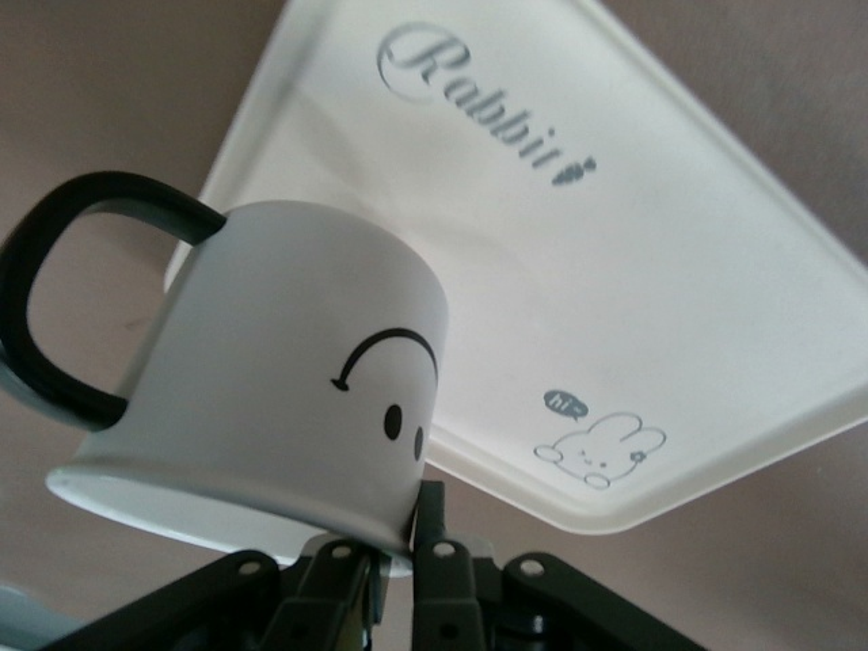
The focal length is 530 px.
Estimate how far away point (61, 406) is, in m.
0.10
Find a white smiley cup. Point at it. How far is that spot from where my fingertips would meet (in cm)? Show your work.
Where the fingertips would meet: at (405, 530), depth ~ 16.4 cm
White smiley cup: at (263, 426), depth ~ 10.4 cm
Forward = object depth - fingertip depth = 10.4 - 16.4 = -6.0 cm
Right of the fingertips ~ -2.4 cm
Down from the fingertips ~ -4.3 cm
Distance = sqrt(forward**2 + right**2 + down**2) = sqrt((-6.0)**2 + (-2.4)**2 + (-4.3)**2) = 7.8 cm
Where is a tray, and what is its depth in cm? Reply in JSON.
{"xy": [658, 319], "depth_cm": 24.1}
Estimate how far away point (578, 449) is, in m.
0.31
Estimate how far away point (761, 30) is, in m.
0.17
